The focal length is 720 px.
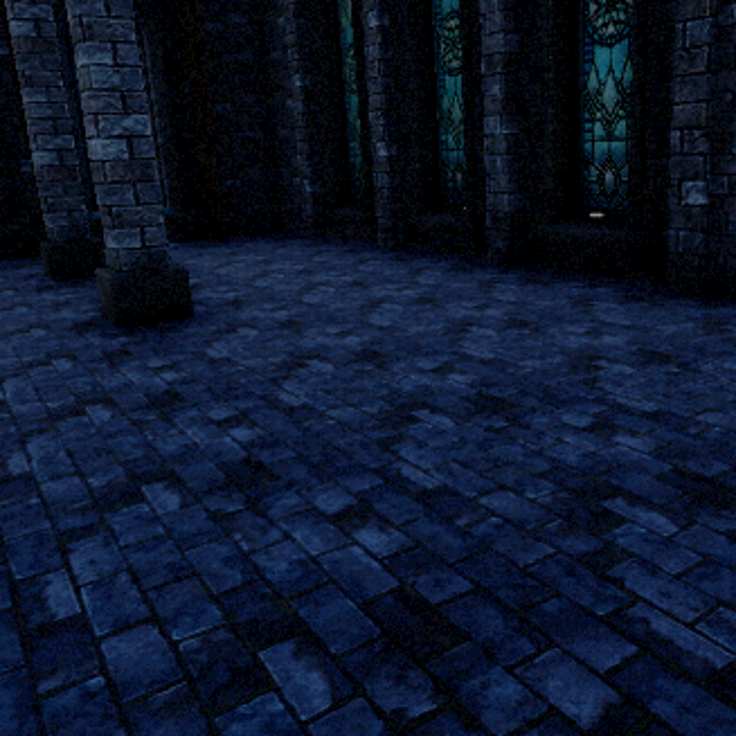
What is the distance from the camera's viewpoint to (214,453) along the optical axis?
3.91 m

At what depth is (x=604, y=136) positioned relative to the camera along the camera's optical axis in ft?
26.5

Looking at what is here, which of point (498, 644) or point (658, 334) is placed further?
point (658, 334)

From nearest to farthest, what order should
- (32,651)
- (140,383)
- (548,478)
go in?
(32,651), (548,478), (140,383)

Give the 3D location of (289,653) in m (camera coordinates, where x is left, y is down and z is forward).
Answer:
(0.22, 0.87, 2.28)

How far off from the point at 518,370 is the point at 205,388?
2.13m

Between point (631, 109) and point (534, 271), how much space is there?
2.31 meters

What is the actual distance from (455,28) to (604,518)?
9086 mm

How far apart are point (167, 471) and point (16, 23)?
28.0ft

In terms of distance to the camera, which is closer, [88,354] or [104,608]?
[104,608]

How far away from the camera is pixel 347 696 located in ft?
6.79

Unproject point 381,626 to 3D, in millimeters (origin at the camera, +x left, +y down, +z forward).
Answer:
(-58, 826, 2348)

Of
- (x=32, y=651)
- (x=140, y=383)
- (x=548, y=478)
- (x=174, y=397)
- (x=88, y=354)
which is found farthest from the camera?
(x=88, y=354)

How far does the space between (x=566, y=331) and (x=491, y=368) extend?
1159 mm

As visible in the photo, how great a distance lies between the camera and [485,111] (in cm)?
911

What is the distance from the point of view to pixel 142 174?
701 cm

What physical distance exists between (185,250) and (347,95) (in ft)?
13.4

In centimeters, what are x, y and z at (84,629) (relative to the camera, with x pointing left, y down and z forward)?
(91, 85, 253)

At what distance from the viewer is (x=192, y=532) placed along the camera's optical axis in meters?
3.10

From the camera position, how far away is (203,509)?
10.8 ft

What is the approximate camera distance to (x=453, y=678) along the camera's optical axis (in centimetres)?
208

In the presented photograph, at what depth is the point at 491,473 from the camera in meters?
3.35

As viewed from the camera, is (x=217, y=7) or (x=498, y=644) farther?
(x=217, y=7)
